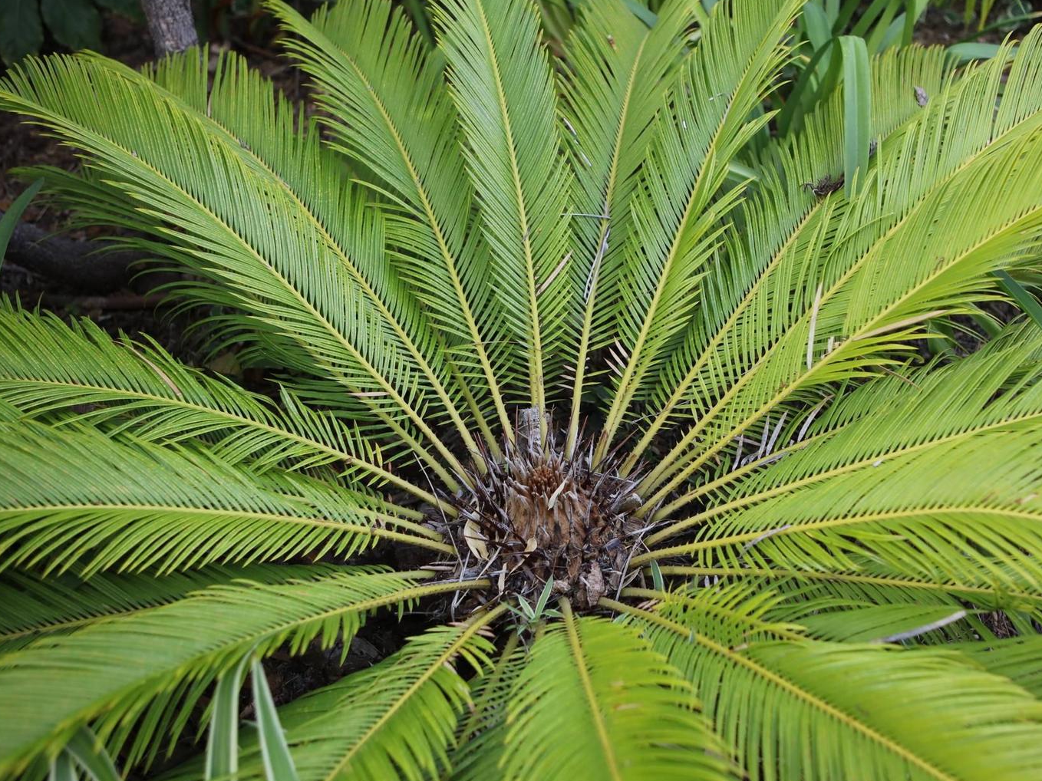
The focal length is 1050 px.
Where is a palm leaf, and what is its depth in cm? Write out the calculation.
Pixel: (232, 230)
Edges: (34, 60), (458, 465)
Size in the image = √((458 - 34)² + (465 - 60)²) = 586 px
Actual size ≈ 57.4 cm
Depth = focal length × actual size / size in the image = 1050 × 57.4 / 586 = 102.8 cm
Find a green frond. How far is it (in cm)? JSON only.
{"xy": [972, 210], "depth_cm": 95.9}
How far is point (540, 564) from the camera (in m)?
1.062
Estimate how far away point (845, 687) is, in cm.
76.9
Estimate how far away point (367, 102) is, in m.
1.127
